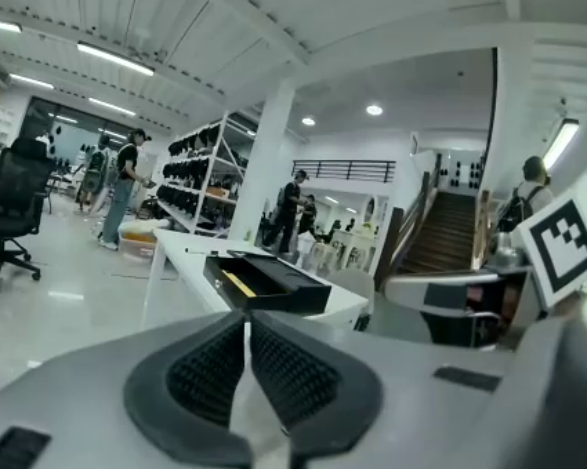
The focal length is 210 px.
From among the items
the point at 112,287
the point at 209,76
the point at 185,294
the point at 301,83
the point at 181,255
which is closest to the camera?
the point at 181,255

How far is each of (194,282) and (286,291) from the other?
0.245 metres

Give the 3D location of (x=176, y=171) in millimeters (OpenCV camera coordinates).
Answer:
(-1790, -960, 2772)

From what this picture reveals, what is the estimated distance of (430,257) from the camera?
402.4cm

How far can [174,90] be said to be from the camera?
326.7 cm

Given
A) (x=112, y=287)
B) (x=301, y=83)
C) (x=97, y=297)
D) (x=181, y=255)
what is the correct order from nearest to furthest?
1. (x=181, y=255)
2. (x=97, y=297)
3. (x=112, y=287)
4. (x=301, y=83)

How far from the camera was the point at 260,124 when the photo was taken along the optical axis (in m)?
2.379

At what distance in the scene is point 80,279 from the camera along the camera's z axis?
1253mm

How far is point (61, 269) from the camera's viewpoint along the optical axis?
1.189 meters

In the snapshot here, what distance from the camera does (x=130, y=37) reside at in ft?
5.313

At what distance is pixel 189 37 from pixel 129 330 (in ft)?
11.067

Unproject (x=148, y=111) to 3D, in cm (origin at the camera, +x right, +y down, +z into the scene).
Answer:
(-360.5, -315.7, 390.6)

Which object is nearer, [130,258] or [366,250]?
[130,258]

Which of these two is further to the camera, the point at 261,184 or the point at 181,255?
the point at 261,184

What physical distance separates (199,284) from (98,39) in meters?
4.143

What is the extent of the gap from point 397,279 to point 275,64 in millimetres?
3151

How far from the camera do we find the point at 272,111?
2311mm

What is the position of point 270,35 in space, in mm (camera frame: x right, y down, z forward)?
(-134, -2022, 1572)

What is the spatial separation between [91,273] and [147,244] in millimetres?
794

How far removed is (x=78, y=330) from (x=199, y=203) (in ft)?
5.334

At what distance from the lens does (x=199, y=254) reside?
2.404 feet

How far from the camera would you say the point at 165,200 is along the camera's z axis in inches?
125.10

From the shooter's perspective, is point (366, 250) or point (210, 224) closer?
point (210, 224)
